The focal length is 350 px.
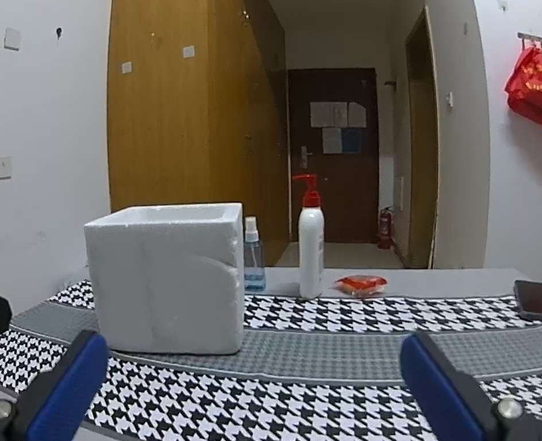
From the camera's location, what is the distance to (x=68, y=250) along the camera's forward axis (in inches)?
56.08

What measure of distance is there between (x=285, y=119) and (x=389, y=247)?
6.079 feet

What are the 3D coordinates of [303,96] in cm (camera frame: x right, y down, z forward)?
(39.1, -144.5, 393.1)

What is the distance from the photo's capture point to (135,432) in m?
0.250

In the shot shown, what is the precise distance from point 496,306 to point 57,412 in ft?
1.952

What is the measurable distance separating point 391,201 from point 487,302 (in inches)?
141.64

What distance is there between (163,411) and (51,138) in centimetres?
142.2

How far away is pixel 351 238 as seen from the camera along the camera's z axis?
407.8 centimetres

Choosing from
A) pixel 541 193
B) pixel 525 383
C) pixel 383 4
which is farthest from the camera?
pixel 383 4

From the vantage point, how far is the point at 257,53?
8.349ft

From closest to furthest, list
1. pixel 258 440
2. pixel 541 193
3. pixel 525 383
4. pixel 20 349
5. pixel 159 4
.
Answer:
pixel 258 440
pixel 525 383
pixel 20 349
pixel 541 193
pixel 159 4

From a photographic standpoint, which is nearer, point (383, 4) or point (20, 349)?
point (20, 349)

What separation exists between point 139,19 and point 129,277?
1.730 metres

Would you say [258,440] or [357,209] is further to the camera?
[357,209]

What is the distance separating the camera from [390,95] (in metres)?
3.713

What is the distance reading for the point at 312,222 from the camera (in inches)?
21.59

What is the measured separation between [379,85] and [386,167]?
0.962 m

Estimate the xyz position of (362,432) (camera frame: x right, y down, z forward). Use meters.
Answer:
(0.081, 0.180, 0.254)

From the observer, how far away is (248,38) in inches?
88.88

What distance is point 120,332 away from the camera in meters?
0.382

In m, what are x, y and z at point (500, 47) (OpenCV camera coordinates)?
(1.021, -0.764, 1.167)

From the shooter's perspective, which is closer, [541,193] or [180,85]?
[541,193]

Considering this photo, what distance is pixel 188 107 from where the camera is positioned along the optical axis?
1594mm
